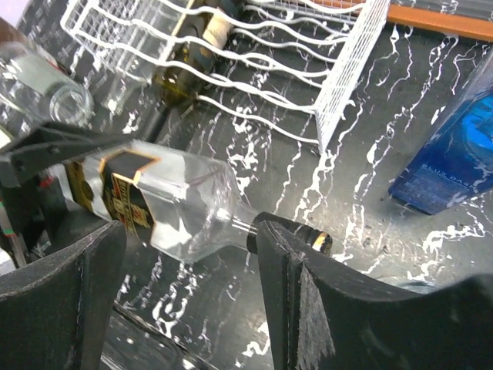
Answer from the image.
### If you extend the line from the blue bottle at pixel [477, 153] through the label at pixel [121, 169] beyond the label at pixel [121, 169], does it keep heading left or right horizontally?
left

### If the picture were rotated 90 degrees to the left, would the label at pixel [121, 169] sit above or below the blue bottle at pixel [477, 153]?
below

